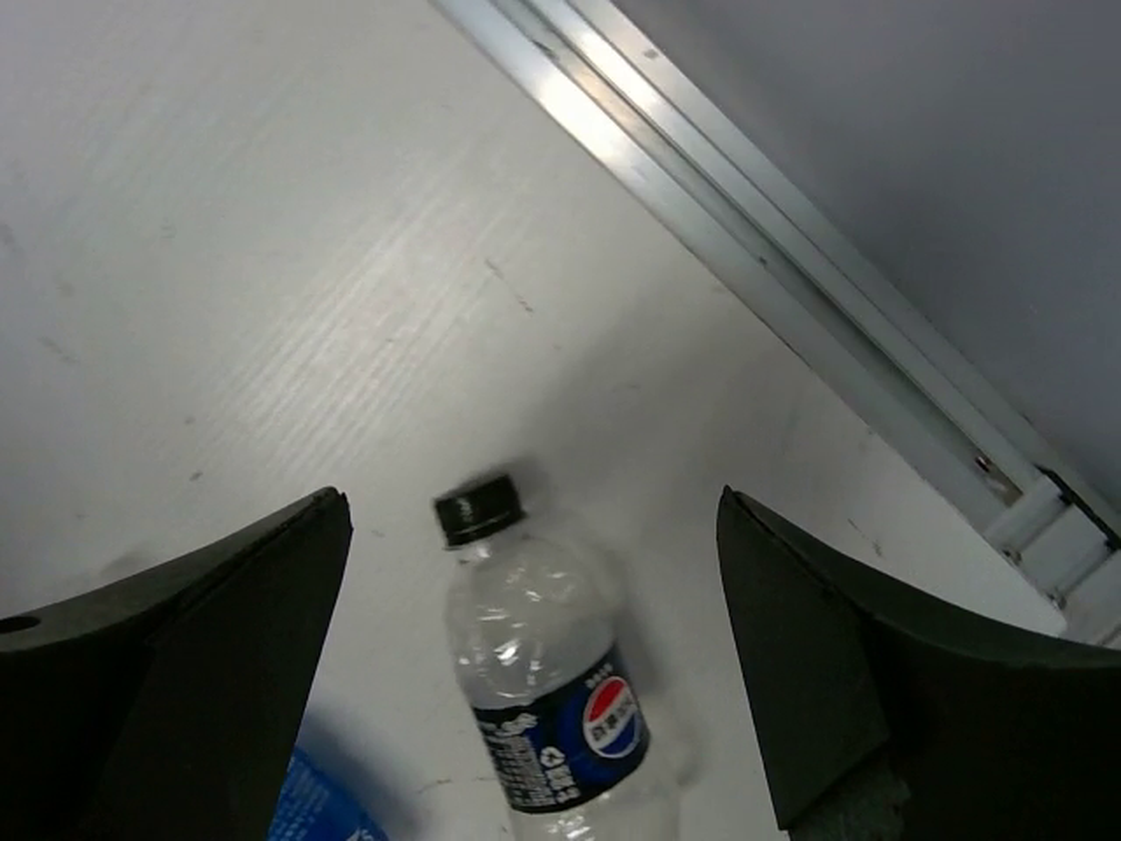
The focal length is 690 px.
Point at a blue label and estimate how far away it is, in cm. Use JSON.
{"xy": [563, 749], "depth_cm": 22.5}
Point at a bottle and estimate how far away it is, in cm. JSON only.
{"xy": [543, 678], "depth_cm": 22.6}
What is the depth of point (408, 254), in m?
0.251
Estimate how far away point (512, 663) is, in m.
0.228
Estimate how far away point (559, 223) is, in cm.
24.9
